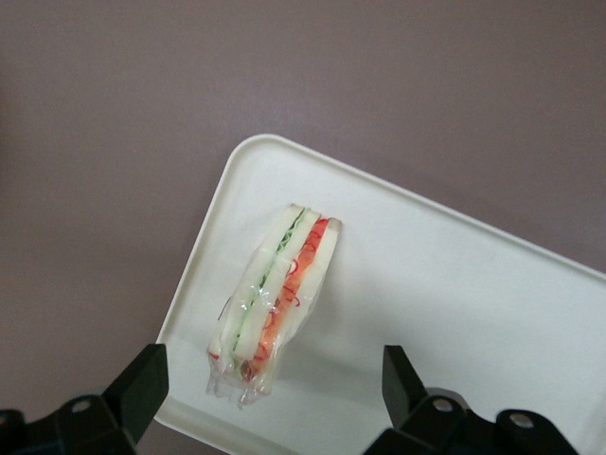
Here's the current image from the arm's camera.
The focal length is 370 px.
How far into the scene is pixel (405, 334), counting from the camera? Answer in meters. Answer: 0.307 m
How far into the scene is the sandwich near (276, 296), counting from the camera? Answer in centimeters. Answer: 26.2 cm
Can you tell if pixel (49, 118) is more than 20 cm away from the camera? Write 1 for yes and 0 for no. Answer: 1
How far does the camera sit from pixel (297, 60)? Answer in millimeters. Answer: 300 mm
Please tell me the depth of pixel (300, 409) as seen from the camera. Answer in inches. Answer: 12.5 in
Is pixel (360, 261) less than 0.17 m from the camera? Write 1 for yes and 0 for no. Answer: 0
